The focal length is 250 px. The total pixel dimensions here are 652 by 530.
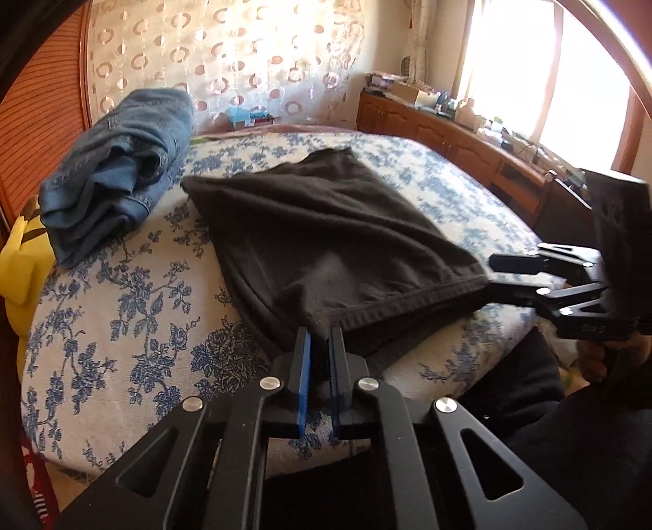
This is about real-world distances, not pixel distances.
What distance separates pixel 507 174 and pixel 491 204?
1.087 metres

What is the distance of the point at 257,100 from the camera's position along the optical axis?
1.669 meters

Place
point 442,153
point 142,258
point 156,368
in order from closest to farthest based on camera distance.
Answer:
point 156,368 < point 142,258 < point 442,153

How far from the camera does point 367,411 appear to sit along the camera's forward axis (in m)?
0.067

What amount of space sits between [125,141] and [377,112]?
86.18 inches

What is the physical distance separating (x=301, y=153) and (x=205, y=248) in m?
0.249

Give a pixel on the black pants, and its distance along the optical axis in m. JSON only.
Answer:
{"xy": [326, 228], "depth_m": 0.191}

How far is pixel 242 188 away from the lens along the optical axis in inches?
8.05

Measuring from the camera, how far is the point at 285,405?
0.068 m

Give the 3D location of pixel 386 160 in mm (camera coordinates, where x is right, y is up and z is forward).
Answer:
(115, 195, 393)

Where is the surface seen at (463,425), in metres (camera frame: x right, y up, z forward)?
(0.040, -0.042, 0.053)

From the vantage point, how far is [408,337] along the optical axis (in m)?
0.154

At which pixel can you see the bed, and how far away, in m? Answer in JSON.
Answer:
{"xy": [123, 285], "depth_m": 0.161}

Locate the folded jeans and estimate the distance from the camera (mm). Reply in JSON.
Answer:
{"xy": [118, 163], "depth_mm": 162}

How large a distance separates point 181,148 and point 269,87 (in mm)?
1961

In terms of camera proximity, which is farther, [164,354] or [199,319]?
[199,319]

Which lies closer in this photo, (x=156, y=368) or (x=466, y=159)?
(x=156, y=368)

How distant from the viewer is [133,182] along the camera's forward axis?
178mm

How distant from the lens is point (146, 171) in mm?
189

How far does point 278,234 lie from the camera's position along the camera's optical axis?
193 millimetres
